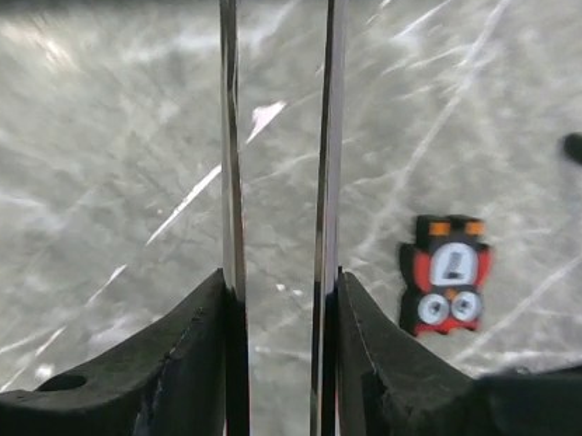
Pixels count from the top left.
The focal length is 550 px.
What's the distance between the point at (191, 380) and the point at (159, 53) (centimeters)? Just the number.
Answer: 20.7
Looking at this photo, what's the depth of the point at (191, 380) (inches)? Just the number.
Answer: 3.3
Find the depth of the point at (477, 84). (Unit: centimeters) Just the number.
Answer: 32.5
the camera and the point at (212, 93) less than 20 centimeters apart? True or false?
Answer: false
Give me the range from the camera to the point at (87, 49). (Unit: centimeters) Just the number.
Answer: 24.7
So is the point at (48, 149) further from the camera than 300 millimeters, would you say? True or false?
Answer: false
